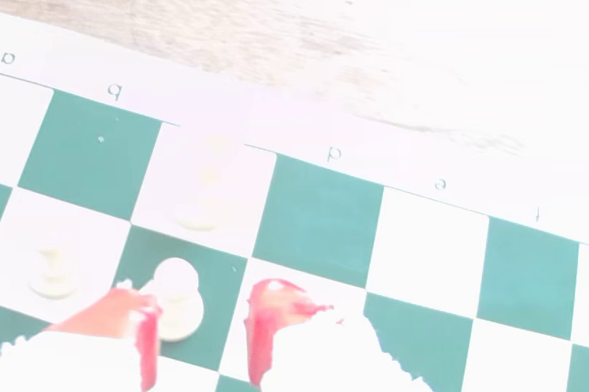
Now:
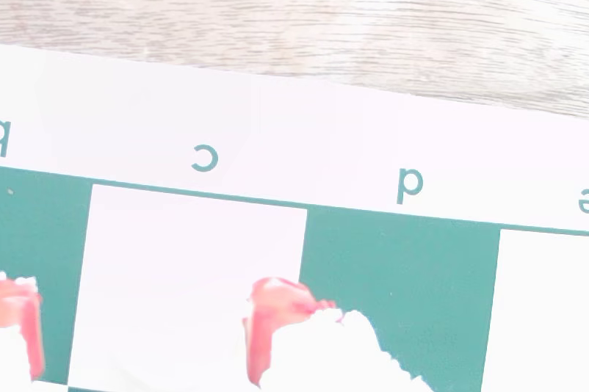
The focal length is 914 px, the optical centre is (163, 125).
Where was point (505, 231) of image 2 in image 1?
[388, 189]
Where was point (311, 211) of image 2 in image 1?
[278, 157]
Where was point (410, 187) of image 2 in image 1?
[334, 155]
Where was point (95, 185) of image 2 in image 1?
[163, 123]
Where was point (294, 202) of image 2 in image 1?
[270, 149]
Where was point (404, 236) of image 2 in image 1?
[328, 179]
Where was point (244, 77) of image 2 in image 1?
[251, 87]
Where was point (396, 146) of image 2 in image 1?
[328, 135]
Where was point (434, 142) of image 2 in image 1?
[350, 136]
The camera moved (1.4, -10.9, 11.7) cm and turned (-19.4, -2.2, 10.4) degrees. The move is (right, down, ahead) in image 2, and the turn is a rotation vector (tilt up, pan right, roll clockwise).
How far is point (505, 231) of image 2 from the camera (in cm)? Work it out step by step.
In image 1: (388, 189)
Lens distortion: too large to triangulate
Depth by eye ~ 15.6 cm
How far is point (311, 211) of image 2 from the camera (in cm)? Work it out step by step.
In image 1: (278, 157)
Lens distortion: small
With the camera's turn undone = (278, 157) rotated by (19.4, 2.2, -10.4) degrees = (296, -187)
Parallax in y = -187 - 211 = -398 px
Pixels from centre = -187 - 125 = -312 px
Depth = (focal length * move down - pixels from centre * move ahead) / parallax = (914 * (-10.9) - (-312) * 11.7) / (-398) = (-9962.6 - (-3650.4)) / (-398) = -6312.2 / (-398) = 15.9 cm
